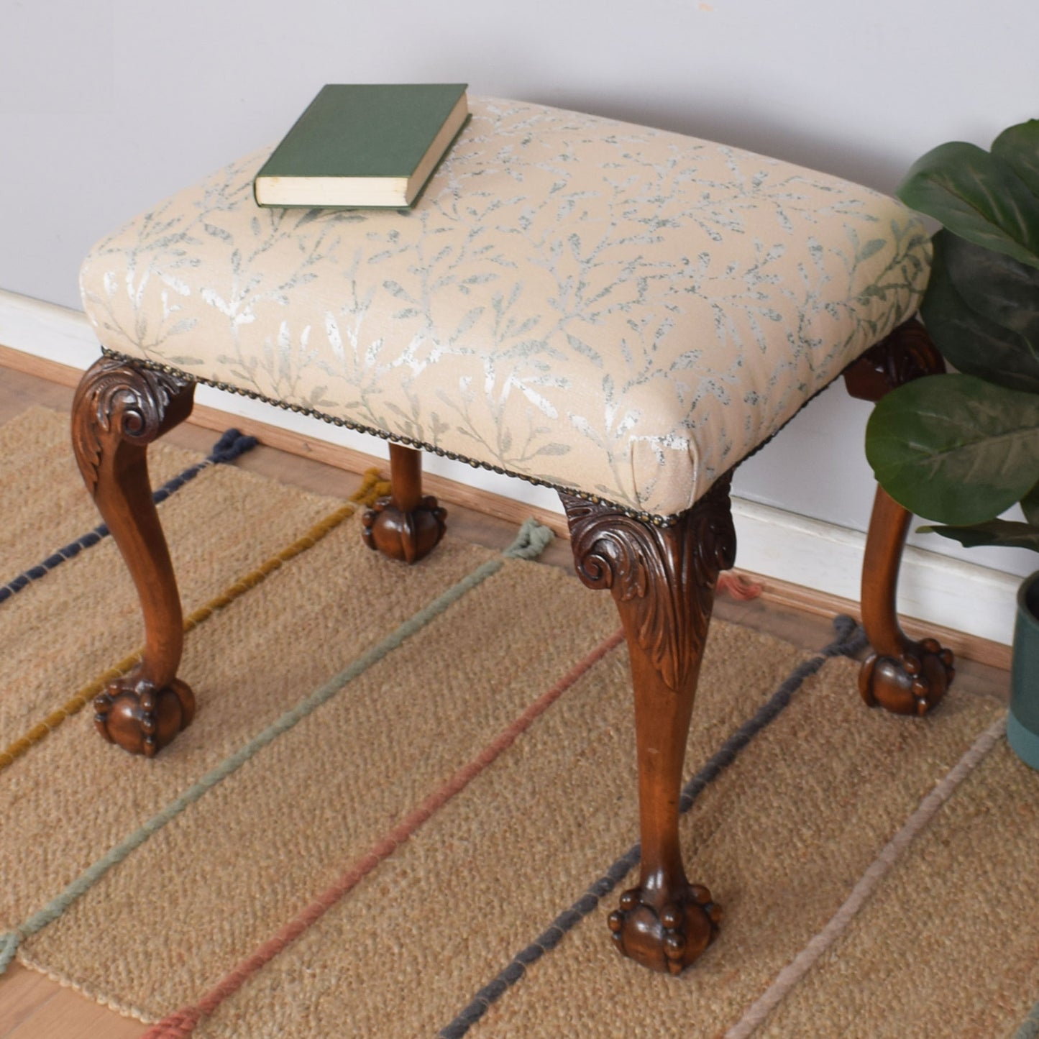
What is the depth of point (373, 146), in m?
1.955
